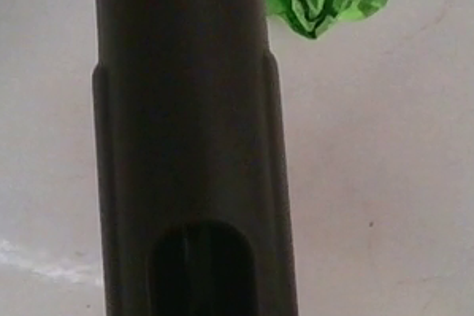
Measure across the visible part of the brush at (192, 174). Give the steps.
Real size ≈ 2.3 cm
Endpoints: (99, 181), (285, 168)
Size in the image = √((285 - 99)² + (181 - 168)²) = 186 px
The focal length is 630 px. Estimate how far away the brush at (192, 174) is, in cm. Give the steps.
Depth = focal length × real size / size in the image = 630 × 2.3 / 186 = 7.8 cm
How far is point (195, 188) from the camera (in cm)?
7.3
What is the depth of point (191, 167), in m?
0.073
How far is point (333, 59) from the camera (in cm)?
27.1
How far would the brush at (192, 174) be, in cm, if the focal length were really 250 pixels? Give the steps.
Depth = focal length × real size / size in the image = 250 × 2.3 / 186 = 3.1 cm
